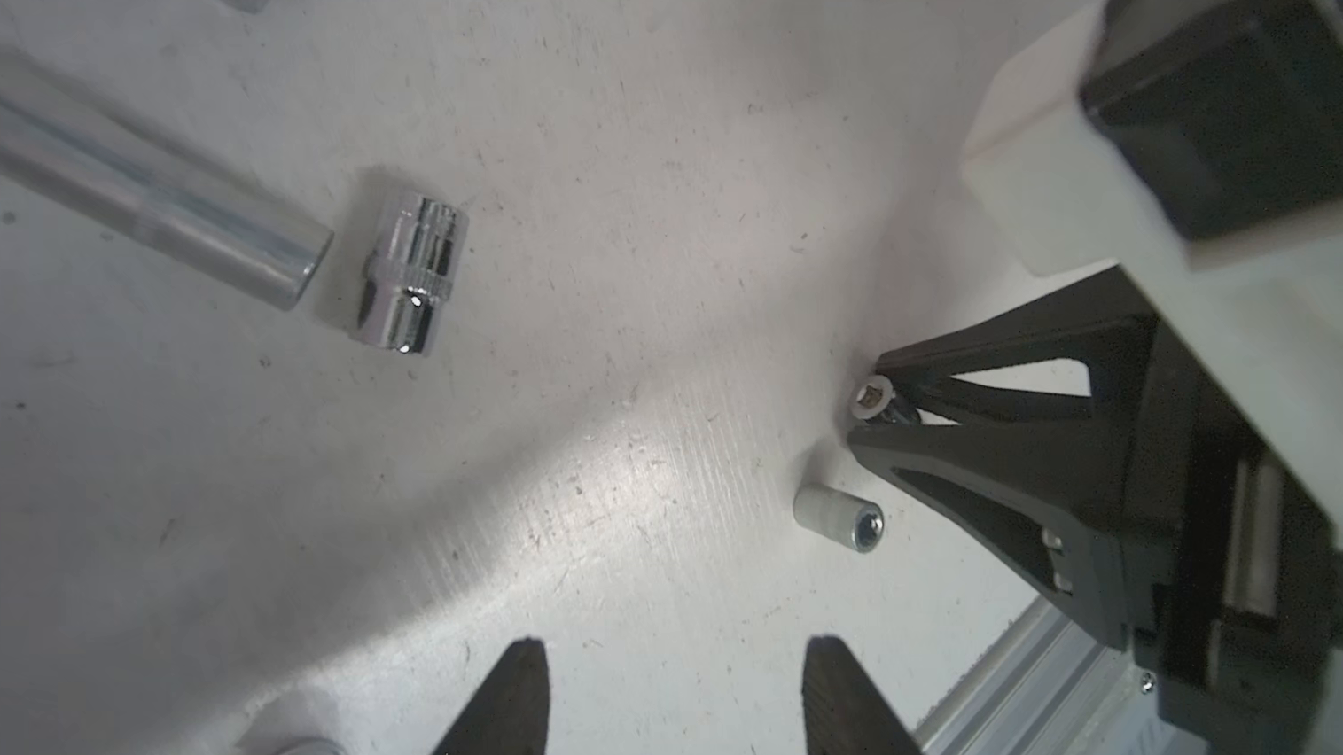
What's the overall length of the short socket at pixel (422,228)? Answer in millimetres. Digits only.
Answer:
29
